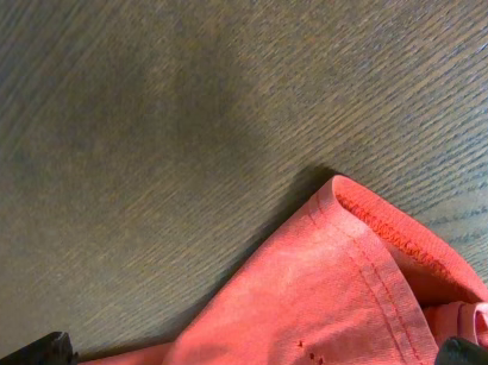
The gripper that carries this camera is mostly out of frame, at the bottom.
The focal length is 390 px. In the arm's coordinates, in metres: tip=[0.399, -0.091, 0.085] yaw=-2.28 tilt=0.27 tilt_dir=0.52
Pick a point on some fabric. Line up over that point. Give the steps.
Fabric: pixel (304, 351)
Where the gripper would land: (303, 230)
Error right in the picture ≈ 0.004 m
Error up in the picture ≈ -0.063 m
Picture right, in the arm's axes = (cos(yaw), sin(yaw)) = (cos(-2.28), sin(-2.28)) = (-0.651, -0.759)
Picture up, in the arm's axes = (-sin(yaw), cos(yaw)) = (0.759, -0.651)
Move = error right * picture right + error up * picture up = 0.004 * (-0.651, -0.759) + (-0.063) * (0.759, -0.651) = (-0.050, 0.038) m
Target = tip + move = (0.399, -0.091) + (-0.050, 0.038) = (0.349, -0.053) m
Length of the move = sqrt((-0.050)^2 + 0.038^2) = 0.063 m
Lined up before the move (within 0.02 m)? 0.063 >= 0.02, so no
